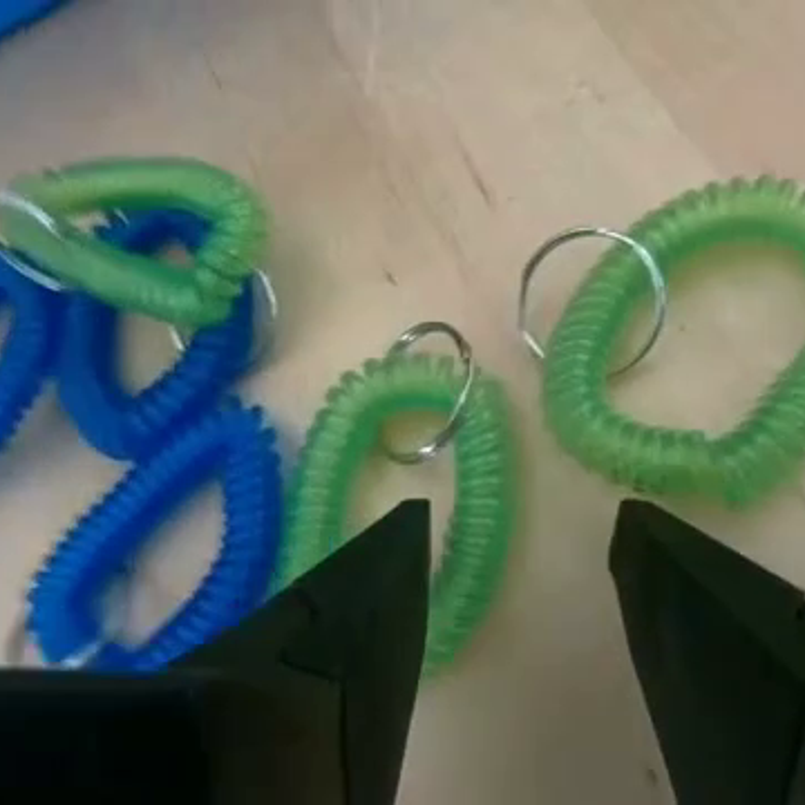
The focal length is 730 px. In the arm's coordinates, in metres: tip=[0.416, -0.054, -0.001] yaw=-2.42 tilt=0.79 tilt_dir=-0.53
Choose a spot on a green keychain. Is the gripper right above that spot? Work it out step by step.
Green keychain: pixel (481, 497)
Spot straight below the gripper: (534, 542)
Error right in the picture ~ -0.008 m
Error up in the picture ~ 0.007 m
Picture right, in the arm's axes = (cos(yaw), sin(yaw)) = (cos(-2.42), sin(-2.42)) = (-0.751, -0.661)
Picture up, in the arm's axes = (-sin(yaw), cos(yaw)) = (0.661, -0.751)
Move = error right * picture right + error up * picture up = -0.008 * (-0.751, -0.661) + 0.007 * (0.661, -0.751) = (0.011, 0.000) m
Target = tip + move = (0.416, -0.054) + (0.011, 0.000) = (0.427, -0.054) m
Length of the move = sqrt(0.011**2 + 0.000**2) = 0.011 m
Lined up (within 0.02 m)? 0.011 < 0.02, so yes
